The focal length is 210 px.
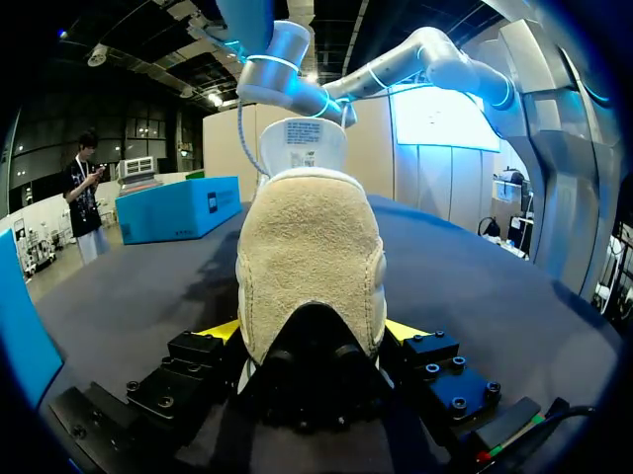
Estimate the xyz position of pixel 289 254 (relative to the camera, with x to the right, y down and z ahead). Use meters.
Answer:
(-0.009, 0.004, 0.074)

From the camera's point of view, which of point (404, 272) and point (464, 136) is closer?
point (404, 272)

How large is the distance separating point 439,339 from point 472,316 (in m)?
0.130

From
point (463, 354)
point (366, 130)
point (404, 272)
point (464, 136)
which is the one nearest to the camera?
point (463, 354)

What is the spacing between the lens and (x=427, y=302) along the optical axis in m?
0.185

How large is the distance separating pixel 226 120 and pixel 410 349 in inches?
116.79

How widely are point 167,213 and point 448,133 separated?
6.817 feet

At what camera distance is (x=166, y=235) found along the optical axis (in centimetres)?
43.1

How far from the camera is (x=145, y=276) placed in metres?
0.255

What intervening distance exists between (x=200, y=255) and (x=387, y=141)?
2.195 meters

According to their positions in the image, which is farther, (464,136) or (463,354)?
(464,136)

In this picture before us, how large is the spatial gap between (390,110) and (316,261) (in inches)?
94.76

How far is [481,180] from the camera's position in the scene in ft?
6.435

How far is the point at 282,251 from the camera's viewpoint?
0.243 ft

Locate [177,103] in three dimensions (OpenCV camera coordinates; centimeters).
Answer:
(-406.0, -411.0, 414.3)

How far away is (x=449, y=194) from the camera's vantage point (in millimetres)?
2145

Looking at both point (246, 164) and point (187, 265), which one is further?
point (246, 164)

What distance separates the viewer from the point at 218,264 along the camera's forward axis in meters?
0.301

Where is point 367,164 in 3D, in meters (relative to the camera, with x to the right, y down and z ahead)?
(0.566, -0.836, 2.097)

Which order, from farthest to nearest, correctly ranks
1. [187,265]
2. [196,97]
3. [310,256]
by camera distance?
1. [196,97]
2. [187,265]
3. [310,256]

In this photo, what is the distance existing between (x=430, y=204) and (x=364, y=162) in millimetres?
963

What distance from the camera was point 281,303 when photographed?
0.073 metres

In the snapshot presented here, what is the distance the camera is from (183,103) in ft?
14.047
